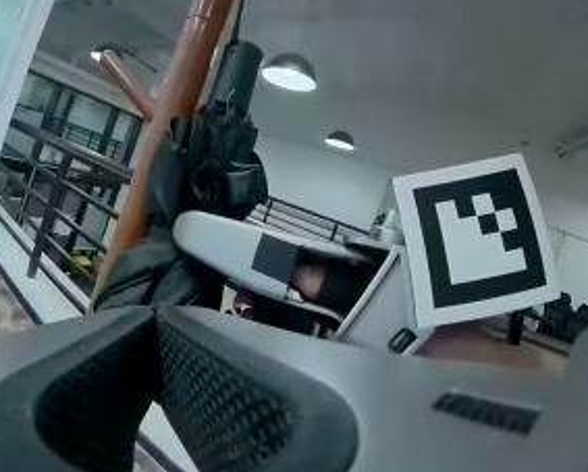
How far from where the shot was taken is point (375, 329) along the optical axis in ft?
0.52

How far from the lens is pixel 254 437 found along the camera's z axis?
2.93 inches

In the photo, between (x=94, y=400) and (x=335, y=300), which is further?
(x=335, y=300)

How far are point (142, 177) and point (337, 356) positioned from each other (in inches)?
8.04

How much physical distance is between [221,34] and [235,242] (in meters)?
0.18

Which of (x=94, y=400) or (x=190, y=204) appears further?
(x=190, y=204)

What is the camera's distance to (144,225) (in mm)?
230

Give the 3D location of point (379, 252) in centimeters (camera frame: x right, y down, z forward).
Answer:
(4.2, 0.9, 17.0)

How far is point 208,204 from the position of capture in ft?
0.70

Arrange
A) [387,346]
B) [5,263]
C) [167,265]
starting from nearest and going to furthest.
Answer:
[387,346] → [167,265] → [5,263]

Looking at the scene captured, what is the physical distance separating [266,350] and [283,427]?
0.02 meters

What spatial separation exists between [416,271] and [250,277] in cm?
8.1

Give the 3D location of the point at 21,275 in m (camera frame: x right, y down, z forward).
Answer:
(-1.668, 0.366, 1.539)

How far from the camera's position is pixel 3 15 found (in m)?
1.27

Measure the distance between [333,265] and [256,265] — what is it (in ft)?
0.13

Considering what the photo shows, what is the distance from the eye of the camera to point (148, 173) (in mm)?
222

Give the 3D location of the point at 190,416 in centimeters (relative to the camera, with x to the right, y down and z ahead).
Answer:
(-2.7, 5.7, 9.1)

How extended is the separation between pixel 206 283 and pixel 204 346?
11.6 centimetres

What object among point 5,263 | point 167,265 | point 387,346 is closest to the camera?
point 387,346

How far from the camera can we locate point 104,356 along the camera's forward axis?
0.244 ft

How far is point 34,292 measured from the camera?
1492 mm

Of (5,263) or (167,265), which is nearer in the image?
(167,265)

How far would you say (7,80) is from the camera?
1.30m
